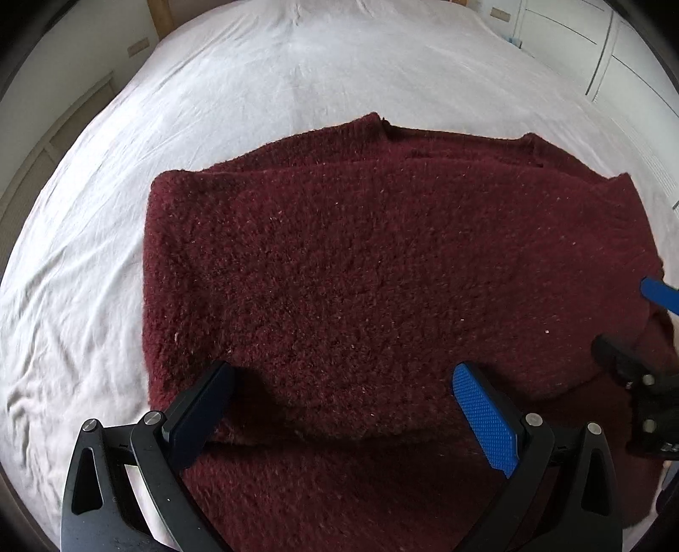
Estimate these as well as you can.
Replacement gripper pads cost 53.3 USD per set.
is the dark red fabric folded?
Yes, the dark red fabric is folded over itself.
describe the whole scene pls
A folded, fuzzy dark red cloth item lies on a wrinkled white sheet. Black gripper fingers with blue pads reach in from the bottom, and another blue-padded piece shows at the right edge. Pale walls and panels are visible in the background.
Which of the two, the spot at pixel column 188, row 403 or the sweater at pixel column 361, row 263, is further from the camera?
The sweater at pixel column 361, row 263.
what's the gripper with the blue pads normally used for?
It's used to grasp and move objects.
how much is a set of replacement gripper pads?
53.3 USD
Depth of the white sheet at pixel column 297, row 77 from the viewer, in centimetres?
Roughly 19.8 cm from the viewpoint.
